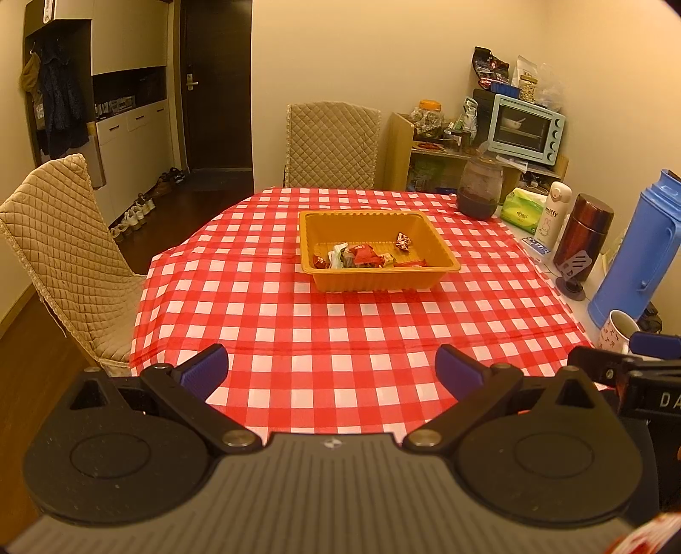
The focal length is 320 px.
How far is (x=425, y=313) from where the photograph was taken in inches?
20.41

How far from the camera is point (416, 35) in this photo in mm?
1275

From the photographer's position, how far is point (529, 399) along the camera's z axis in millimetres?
79

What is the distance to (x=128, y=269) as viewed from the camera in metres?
1.041

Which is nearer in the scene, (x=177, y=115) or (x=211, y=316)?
(x=211, y=316)

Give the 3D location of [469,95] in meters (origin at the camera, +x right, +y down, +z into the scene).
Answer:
(0.755, -0.955, 1.440)

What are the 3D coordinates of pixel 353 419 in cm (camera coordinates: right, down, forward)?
(2.6, 18.4, 35.7)

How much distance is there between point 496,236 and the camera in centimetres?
75.9

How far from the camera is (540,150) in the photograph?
1.314 metres

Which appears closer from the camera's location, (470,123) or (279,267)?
(279,267)

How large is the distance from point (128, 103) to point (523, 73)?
119.52 inches

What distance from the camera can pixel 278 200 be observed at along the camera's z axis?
851mm

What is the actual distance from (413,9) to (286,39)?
0.684 metres

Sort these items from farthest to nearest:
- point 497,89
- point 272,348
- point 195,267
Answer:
point 497,89 > point 195,267 > point 272,348

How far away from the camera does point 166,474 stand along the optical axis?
0.044m

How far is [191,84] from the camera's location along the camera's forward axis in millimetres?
2693

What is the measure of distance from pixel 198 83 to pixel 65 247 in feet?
9.169

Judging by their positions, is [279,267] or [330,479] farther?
[279,267]

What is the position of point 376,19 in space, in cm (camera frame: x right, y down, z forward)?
(22.8, -126.5, 123.1)

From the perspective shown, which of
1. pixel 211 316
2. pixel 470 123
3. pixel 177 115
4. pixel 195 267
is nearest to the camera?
pixel 211 316

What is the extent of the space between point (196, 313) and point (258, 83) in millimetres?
1397

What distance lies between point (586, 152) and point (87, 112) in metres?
3.049

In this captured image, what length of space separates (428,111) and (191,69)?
8.699 ft
